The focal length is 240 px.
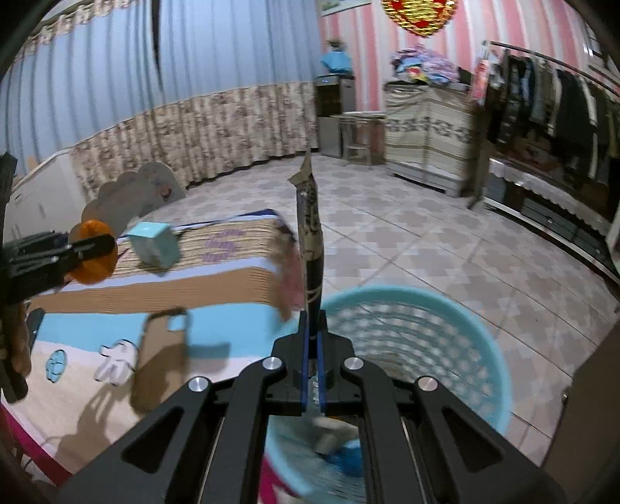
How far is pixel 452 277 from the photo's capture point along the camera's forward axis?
0.956 metres

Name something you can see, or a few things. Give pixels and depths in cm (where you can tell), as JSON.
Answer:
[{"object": "small pale blue box", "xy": [152, 250], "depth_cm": 35.3}, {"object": "flat brown snack wrapper", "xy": [310, 233]}, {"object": "brown phone case", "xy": [162, 361], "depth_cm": 22.0}, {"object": "bed", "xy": [96, 333]}, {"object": "light blue perforated basket", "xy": [484, 337], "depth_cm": 19.8}, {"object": "tiled floor", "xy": [407, 233], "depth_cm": 127.3}]

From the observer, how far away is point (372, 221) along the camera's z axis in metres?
1.388

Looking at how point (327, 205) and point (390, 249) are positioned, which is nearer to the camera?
point (390, 249)

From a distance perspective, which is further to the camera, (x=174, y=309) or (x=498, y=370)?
(x=174, y=309)

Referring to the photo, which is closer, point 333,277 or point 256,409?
point 256,409

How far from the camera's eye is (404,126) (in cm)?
166.3

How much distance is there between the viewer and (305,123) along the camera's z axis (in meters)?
2.652

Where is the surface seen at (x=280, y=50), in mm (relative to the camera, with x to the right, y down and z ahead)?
(-346, -2338, 1971)

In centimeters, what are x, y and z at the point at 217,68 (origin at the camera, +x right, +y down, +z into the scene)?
(-96.1, -190.3, 175.4)

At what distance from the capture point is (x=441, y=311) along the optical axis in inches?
9.82

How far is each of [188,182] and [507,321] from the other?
278.2cm

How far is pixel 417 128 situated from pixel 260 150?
1748 millimetres

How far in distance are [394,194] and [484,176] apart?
33.06 inches

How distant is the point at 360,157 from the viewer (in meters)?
2.467

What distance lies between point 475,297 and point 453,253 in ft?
1.018

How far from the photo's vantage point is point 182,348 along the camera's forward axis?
9.31 inches

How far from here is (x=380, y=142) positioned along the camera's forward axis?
2281 millimetres
